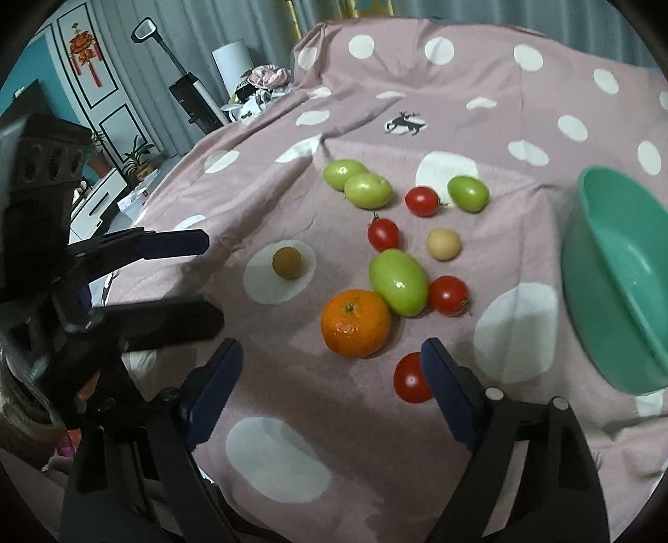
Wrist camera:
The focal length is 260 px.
1. From this photo, how wide is the orange, in meters? Roughly is fine. Tell me briefly.
0.04 m or so.
2. The orange is how far from the camera, in meters? Roughly is fine. Tell me briefly.
0.14 m.
3. I'm trying to figure out if the green fruit or the spotted cloth is closer to the camera. Which? Tell me briefly.
the green fruit
